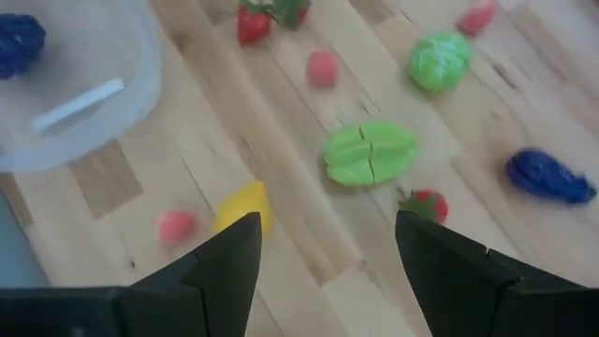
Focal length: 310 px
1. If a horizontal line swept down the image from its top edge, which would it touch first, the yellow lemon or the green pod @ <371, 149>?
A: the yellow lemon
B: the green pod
B
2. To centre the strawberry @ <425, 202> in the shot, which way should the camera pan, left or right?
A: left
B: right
B
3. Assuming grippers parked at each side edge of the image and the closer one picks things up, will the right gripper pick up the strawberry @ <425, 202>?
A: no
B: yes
B
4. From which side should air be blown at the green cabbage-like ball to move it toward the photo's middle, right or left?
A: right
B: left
A
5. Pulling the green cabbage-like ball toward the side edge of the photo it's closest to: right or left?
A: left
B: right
B
